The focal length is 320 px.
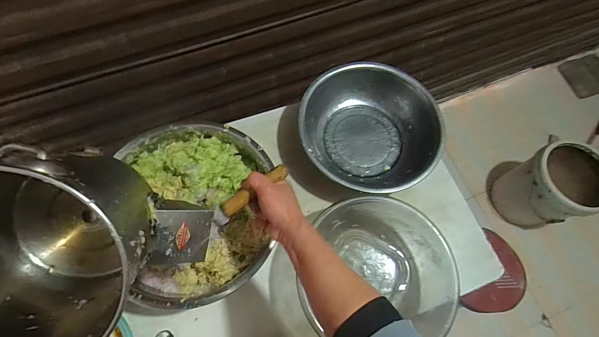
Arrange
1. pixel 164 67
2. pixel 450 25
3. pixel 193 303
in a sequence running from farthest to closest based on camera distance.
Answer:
pixel 450 25 > pixel 164 67 > pixel 193 303

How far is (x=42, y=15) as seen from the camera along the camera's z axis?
58.4cm

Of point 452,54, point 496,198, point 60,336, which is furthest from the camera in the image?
point 496,198

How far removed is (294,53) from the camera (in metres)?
0.979

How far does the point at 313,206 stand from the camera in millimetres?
770

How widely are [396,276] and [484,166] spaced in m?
1.122

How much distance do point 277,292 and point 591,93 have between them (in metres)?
1.800

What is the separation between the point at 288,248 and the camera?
0.475 metres

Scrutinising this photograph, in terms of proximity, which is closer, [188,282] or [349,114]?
[188,282]

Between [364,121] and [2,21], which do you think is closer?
[2,21]

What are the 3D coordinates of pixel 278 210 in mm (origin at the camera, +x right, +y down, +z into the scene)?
(-32, 63, 481)

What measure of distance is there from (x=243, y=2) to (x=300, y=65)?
34.7 centimetres

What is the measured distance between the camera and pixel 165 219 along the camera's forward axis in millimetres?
446

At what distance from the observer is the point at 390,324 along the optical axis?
1.237 feet

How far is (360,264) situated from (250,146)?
0.368 meters

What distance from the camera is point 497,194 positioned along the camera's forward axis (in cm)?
146.2

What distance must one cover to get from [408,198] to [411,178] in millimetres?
53

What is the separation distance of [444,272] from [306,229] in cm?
35.8

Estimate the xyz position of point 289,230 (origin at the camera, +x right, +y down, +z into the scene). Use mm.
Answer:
(-15, 92, 467)

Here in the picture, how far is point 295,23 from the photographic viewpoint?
0.866 meters

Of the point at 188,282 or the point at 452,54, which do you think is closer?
the point at 188,282

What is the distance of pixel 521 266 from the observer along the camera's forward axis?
104.4 centimetres

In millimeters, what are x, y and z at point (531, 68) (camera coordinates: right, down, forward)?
(1275, -552, 1735)
